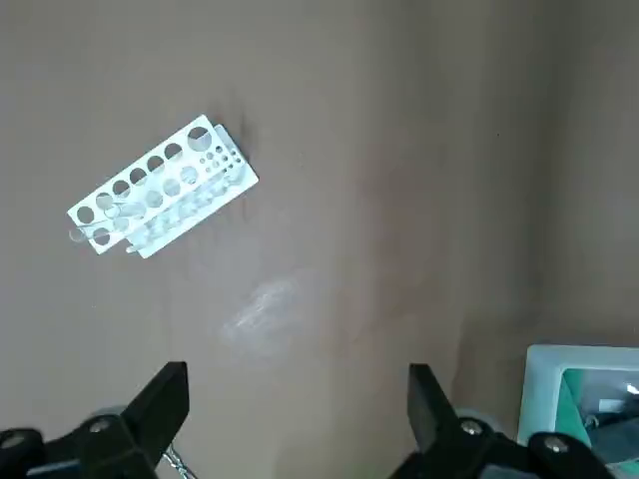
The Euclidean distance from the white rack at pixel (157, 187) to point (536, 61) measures 557 mm.
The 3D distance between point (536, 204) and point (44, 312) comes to 797 mm.
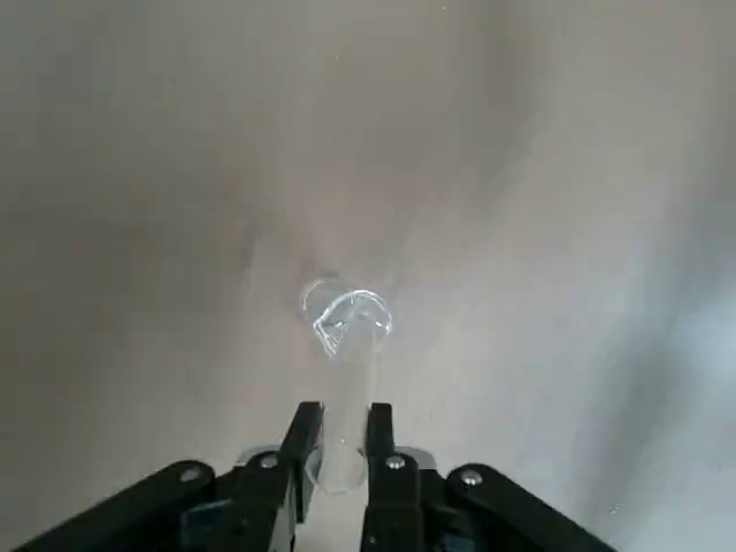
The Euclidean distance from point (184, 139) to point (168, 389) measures 167 mm.
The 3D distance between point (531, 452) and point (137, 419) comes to 378 mm.
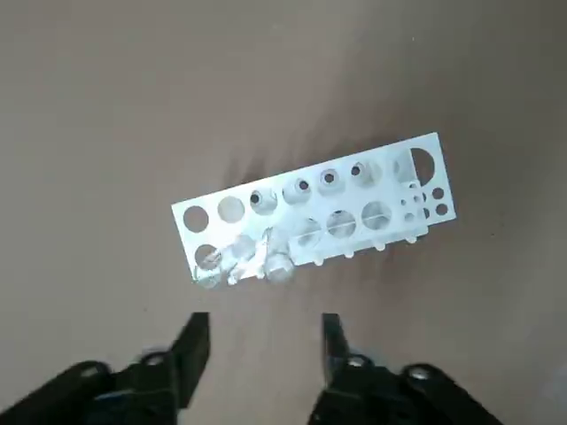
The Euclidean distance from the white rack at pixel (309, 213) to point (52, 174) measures 319 mm.
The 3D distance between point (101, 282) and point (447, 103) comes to 435 mm.
